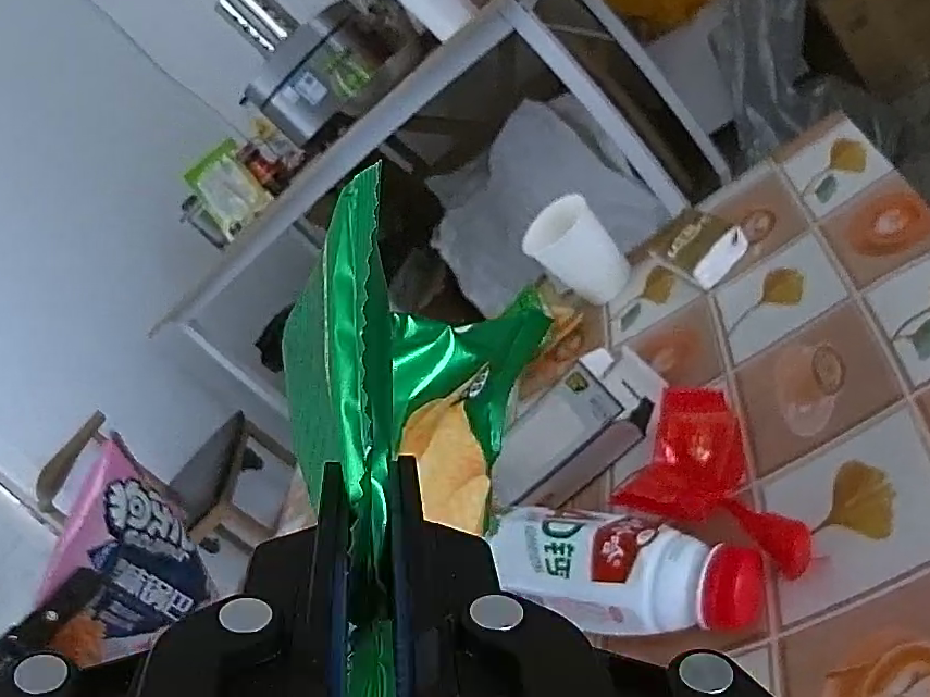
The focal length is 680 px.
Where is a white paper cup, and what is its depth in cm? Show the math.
Position in the image: (579, 248)
Edge pixels: (550, 278), (610, 234)
Size in the image = sqrt((610 - 550)^2 + (278 - 234)^2) = 74 px
Actual size ≈ 6.8 cm
Depth = focal length * actual size / size in the image = 680 * 6.8 / 74 = 62.5 cm
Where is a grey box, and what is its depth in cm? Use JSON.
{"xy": [590, 411], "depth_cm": 47.0}
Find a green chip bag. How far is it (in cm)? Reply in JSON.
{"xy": [350, 357], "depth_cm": 12.1}
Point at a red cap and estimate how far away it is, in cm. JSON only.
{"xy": [732, 588], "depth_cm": 26.5}
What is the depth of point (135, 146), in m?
2.509
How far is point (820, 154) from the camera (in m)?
0.475
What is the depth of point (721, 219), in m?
0.500
